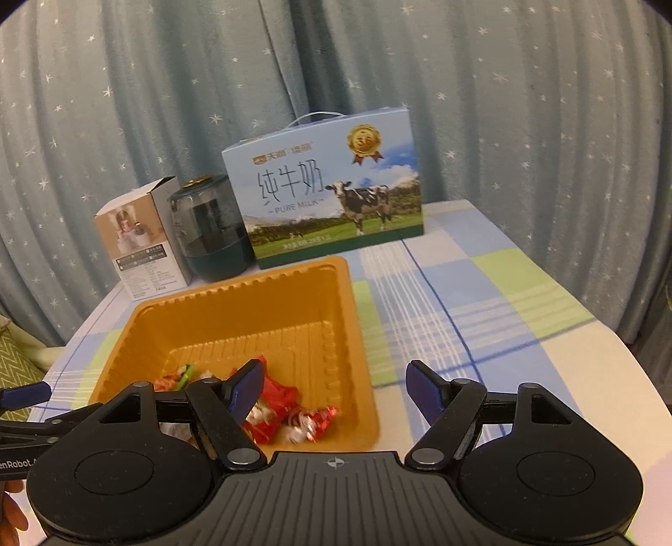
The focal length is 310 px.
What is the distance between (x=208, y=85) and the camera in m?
0.552

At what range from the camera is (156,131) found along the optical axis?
0.542 metres

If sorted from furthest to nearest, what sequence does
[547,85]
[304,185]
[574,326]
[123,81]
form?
[547,85] > [123,81] > [304,185] > [574,326]

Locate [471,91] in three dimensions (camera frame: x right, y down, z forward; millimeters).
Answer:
(289, -421, 520)

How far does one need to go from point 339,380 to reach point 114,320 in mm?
449

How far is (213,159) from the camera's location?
0.652 metres

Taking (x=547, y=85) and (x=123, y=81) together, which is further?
(x=547, y=85)

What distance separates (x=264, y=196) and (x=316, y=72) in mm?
332

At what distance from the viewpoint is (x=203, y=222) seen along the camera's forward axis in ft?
1.440

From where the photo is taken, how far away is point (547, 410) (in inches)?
2.75

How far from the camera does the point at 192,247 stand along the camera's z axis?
1.478 feet

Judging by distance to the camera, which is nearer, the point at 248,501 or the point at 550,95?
the point at 248,501

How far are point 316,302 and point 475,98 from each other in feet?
1.849

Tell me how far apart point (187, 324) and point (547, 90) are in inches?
35.61

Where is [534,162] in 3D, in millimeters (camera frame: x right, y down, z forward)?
(463, -298, 577)

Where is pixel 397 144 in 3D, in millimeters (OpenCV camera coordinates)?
(89, -207, 406)

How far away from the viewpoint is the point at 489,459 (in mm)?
52

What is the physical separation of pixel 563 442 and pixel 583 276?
1101mm

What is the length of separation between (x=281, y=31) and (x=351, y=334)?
0.541 m

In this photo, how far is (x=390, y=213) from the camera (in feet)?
1.516

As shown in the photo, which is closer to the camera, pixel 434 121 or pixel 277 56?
pixel 277 56

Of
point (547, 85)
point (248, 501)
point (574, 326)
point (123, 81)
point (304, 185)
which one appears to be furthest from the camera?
point (547, 85)

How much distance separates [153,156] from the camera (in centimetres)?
57.6
